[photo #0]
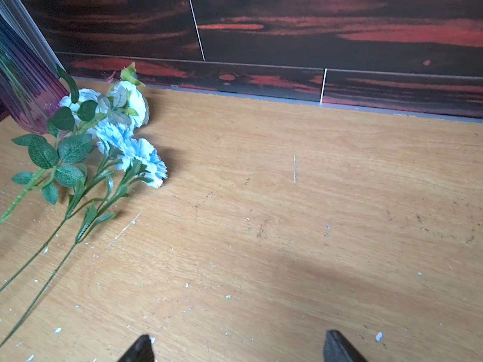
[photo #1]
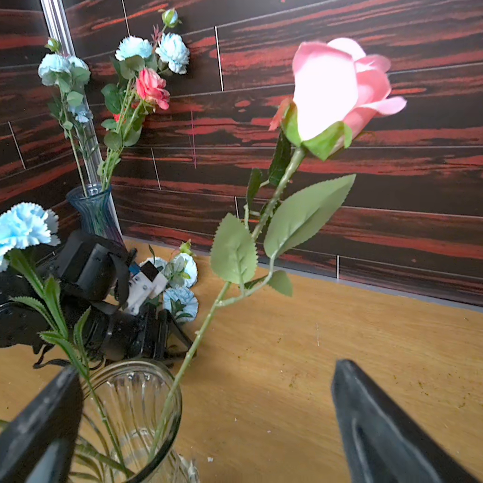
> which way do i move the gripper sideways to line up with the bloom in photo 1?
Left
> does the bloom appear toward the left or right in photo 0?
Left
